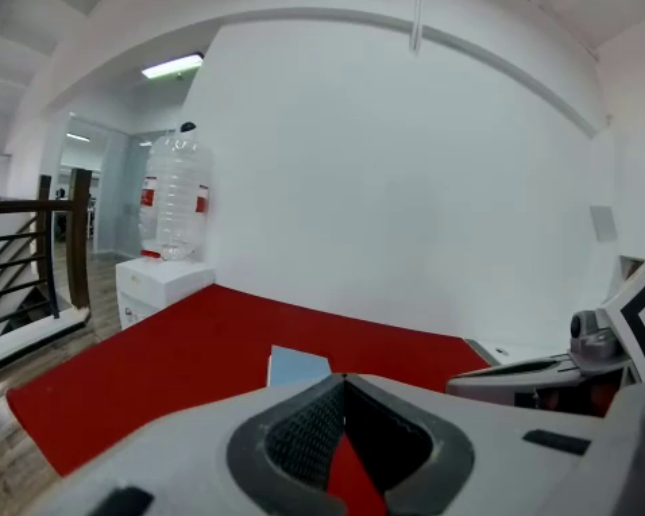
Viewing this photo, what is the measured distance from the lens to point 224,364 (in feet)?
1.348

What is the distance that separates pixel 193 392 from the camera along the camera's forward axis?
12.24 inches

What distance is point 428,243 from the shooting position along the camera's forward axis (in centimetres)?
73.2

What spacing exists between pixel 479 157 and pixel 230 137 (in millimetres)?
1054

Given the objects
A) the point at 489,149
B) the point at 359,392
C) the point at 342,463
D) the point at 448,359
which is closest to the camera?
the point at 359,392

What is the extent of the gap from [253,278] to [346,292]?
1.292 feet

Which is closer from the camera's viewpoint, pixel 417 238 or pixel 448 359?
pixel 448 359

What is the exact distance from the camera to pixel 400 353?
0.581 meters

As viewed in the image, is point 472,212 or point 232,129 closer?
point 472,212

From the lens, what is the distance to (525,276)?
0.674 m

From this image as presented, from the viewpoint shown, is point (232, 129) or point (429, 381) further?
point (232, 129)

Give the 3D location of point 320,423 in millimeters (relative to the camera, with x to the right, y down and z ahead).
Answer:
(-2, 70, 71)

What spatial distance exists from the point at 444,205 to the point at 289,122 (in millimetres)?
703

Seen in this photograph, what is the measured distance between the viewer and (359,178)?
2.444 feet

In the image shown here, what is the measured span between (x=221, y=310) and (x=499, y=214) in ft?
3.774

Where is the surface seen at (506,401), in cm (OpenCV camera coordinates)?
(11.5, 9.0, 8.0)

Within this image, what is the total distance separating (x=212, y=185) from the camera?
2.708ft

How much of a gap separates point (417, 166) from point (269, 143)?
594 mm

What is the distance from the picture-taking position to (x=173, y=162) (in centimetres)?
61.2

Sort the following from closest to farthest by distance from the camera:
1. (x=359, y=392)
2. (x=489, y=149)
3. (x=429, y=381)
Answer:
(x=359, y=392)
(x=429, y=381)
(x=489, y=149)

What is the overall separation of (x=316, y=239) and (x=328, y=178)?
23.8cm

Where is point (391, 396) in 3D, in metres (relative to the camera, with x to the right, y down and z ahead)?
(0.028, 0.056, 0.069)

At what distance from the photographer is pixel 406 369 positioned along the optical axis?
49.9 cm
